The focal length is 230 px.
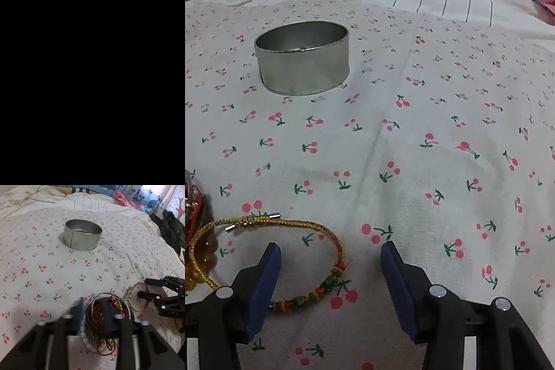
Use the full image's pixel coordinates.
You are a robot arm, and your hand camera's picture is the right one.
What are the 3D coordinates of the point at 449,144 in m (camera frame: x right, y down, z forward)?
(0.057, -0.029, 0.155)

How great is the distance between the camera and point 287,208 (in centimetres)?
13.2

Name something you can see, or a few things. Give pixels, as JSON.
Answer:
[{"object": "gold cord bracelet", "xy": [292, 240]}]

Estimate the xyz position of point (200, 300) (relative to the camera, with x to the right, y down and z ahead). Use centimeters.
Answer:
(-9.7, 6.9, 9.5)

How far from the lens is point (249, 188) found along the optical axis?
138 mm

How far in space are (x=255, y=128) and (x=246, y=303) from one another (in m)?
0.147

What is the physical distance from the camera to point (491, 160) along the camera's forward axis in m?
0.149

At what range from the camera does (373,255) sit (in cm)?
11.5

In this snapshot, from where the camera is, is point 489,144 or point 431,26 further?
point 431,26

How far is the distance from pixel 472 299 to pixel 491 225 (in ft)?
0.154

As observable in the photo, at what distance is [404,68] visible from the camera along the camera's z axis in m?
0.220

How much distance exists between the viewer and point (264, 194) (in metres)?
0.136

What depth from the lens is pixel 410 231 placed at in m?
0.120

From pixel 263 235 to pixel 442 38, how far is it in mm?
330

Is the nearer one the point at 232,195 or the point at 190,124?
the point at 232,195

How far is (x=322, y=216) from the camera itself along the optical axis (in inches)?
5.08

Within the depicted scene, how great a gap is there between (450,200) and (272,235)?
10.7 cm

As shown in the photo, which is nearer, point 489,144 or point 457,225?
point 457,225
